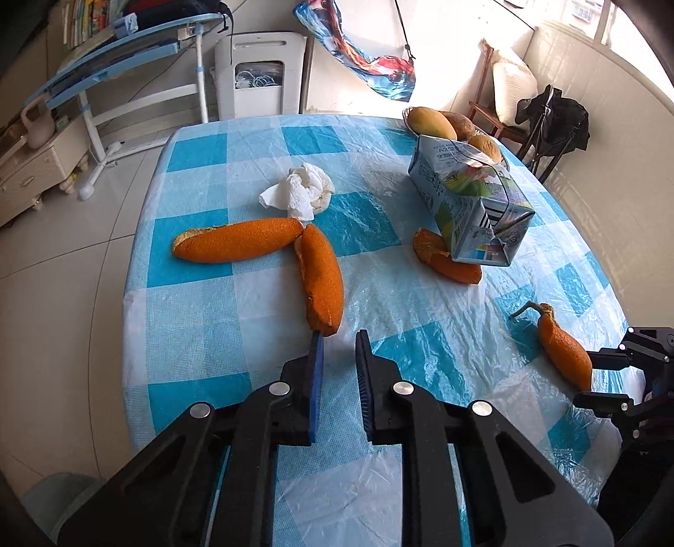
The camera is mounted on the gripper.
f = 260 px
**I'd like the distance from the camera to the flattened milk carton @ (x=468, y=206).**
12cm

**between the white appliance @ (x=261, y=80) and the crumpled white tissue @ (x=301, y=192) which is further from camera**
the white appliance

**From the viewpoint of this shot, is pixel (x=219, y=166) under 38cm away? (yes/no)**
yes

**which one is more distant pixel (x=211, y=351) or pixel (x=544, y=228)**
pixel (x=544, y=228)

